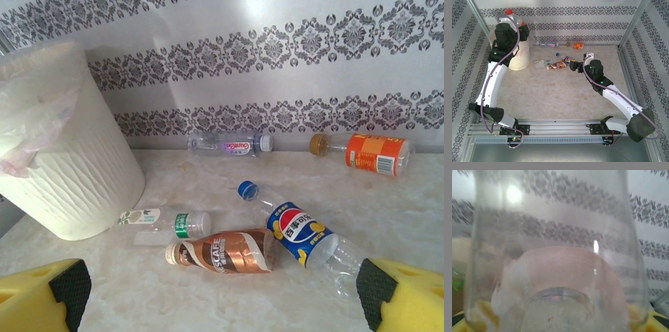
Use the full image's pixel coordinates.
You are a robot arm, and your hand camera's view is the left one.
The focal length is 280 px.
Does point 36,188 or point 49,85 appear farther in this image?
point 36,188

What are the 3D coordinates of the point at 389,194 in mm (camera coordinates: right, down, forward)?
(256, 44, 417)

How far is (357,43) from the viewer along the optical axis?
15.92 inches

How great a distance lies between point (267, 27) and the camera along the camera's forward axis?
434 millimetres

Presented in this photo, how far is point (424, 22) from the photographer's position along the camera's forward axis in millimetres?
361

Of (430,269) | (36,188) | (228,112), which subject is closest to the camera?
(430,269)

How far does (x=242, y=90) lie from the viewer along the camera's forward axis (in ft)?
1.724

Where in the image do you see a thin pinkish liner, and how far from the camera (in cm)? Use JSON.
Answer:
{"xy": [37, 137], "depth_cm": 37.4}

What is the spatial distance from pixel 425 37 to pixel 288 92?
0.206 meters

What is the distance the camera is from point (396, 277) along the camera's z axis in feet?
0.245

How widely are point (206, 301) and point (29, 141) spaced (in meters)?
0.325

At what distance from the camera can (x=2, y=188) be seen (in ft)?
1.433

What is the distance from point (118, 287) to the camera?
0.431 metres

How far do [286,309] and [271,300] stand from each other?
23 mm

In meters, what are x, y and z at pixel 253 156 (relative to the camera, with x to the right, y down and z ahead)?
(0.064, -0.021, 0.567)

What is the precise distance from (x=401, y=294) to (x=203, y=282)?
0.359 metres

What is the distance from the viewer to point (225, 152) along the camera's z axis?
58.9 cm

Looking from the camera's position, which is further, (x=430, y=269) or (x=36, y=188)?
(x=36, y=188)
